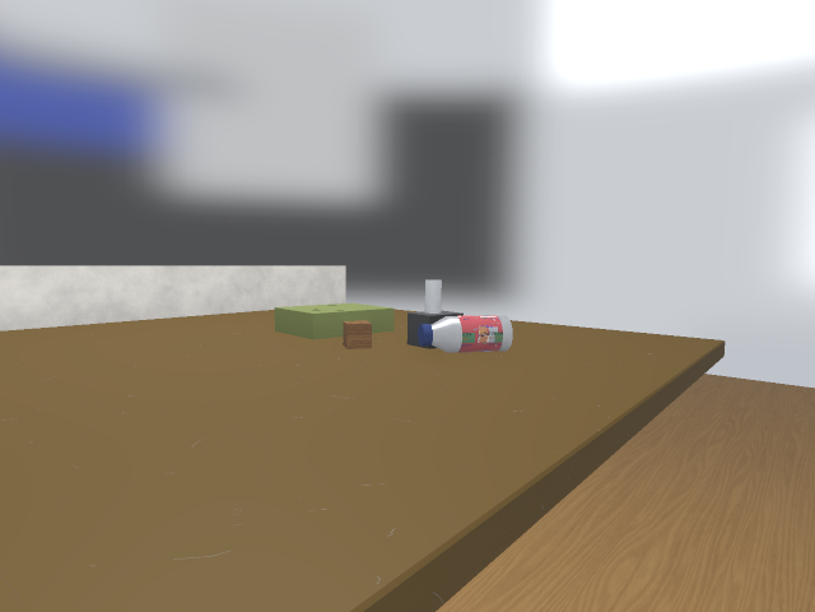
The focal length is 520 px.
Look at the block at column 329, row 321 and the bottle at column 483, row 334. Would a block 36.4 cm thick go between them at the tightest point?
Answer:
Nope
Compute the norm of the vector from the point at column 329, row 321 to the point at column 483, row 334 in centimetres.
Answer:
26.7
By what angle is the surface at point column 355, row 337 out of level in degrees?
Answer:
90
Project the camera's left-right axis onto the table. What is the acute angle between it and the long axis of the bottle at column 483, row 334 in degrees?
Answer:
15
